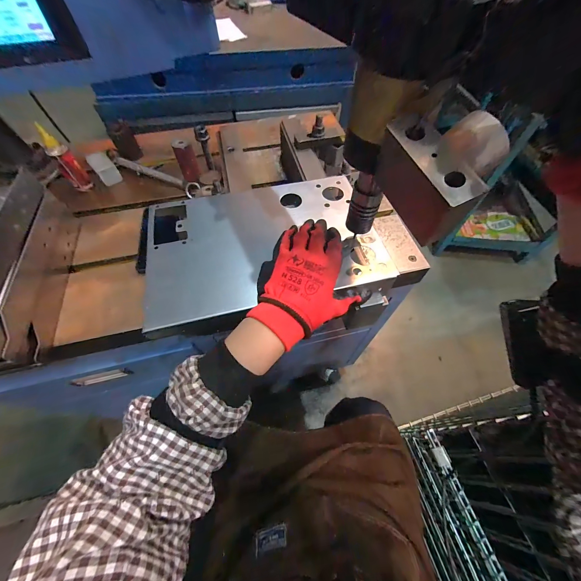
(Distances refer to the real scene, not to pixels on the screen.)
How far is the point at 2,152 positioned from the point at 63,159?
0.24 meters

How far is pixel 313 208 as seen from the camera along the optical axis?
374 millimetres

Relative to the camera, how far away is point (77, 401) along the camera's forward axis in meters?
1.35

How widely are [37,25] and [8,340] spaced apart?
0.56 m

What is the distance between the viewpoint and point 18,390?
3.713 ft

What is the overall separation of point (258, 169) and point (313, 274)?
473 millimetres

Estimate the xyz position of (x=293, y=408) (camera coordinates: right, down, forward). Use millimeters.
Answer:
(12, 513, 1108)

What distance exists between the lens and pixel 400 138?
15.9cm

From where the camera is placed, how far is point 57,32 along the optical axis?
1.522 ft

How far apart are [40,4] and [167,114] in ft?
2.11

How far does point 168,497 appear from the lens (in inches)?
8.57

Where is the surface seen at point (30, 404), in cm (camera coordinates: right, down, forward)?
(-122.2, 53.6, 119.6)

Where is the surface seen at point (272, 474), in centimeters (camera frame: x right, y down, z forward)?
(-3.3, 34.0, 47.0)

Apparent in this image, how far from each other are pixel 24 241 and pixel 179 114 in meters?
0.94

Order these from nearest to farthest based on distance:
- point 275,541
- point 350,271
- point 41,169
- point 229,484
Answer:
1. point 350,271
2. point 275,541
3. point 229,484
4. point 41,169

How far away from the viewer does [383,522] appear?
411 millimetres

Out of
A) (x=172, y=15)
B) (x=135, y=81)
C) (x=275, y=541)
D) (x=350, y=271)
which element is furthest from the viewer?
(x=135, y=81)

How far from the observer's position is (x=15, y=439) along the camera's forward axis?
1.15 meters

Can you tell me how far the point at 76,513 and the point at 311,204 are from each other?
393 mm

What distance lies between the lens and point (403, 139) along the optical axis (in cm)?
15.8

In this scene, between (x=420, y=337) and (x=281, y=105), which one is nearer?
(x=281, y=105)

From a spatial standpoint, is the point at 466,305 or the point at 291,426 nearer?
the point at 291,426

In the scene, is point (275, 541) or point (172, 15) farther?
point (172, 15)
